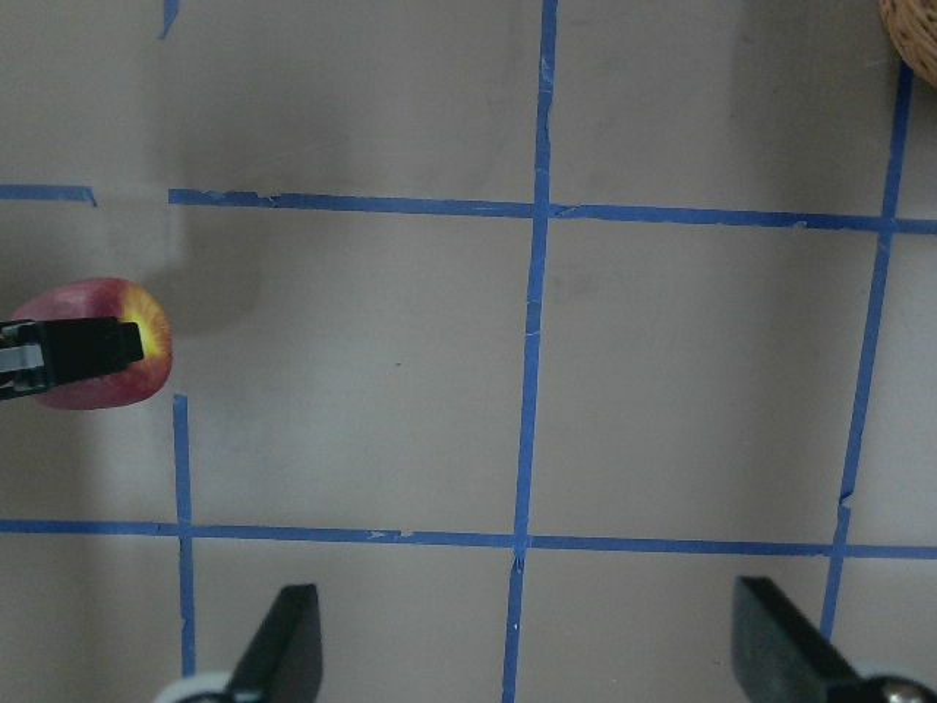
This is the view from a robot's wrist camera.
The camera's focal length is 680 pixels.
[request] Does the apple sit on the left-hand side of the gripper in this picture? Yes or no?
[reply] yes
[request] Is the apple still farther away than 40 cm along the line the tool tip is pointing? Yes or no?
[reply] no
